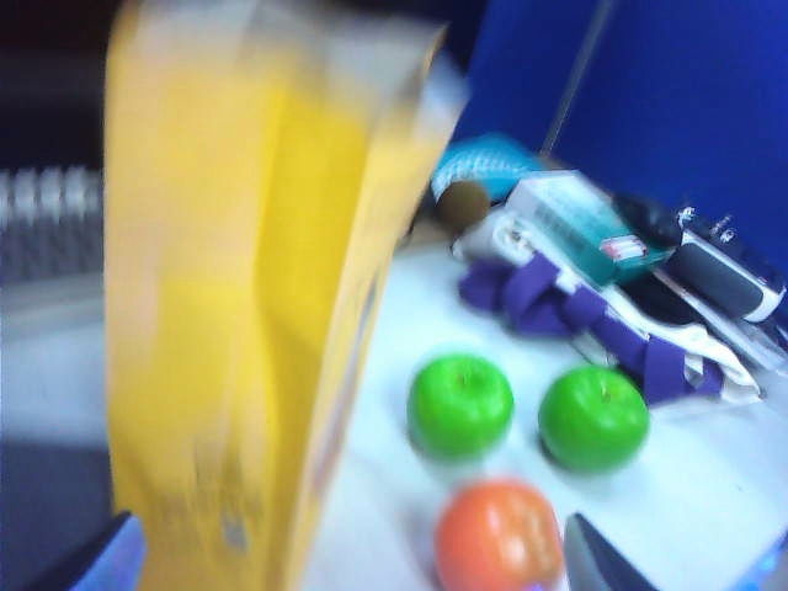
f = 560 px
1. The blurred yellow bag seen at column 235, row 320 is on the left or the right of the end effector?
My answer: left.
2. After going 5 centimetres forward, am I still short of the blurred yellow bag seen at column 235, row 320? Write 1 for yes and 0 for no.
1
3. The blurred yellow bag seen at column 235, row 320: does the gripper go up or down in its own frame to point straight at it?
Shift down.
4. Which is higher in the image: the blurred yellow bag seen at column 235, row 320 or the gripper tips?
In the image, the blurred yellow bag seen at column 235, row 320 appears higher than the gripper tips.
